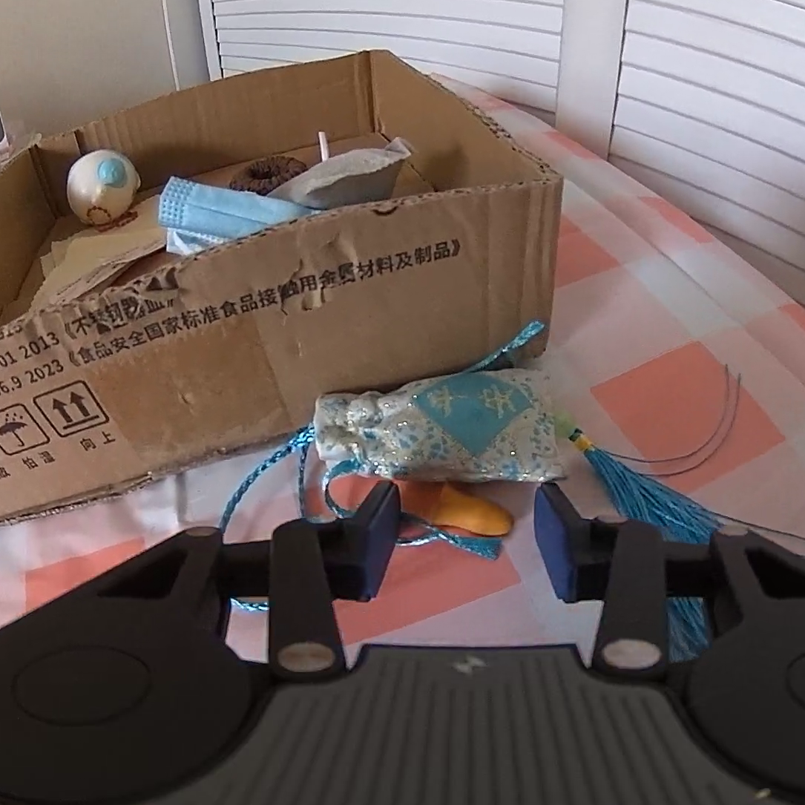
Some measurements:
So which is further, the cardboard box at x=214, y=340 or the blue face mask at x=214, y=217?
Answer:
The blue face mask.
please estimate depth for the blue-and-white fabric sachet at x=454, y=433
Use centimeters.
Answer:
About 16.0 cm from the camera.
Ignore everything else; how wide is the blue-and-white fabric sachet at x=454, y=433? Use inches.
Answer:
1.3 in, roughly.
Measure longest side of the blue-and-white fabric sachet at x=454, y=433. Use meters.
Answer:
It comes to about 0.075 m.
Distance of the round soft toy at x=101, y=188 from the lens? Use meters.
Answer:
Its depth is about 0.248 m.
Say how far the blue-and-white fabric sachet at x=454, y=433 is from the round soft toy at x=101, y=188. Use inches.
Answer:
~9.8 in
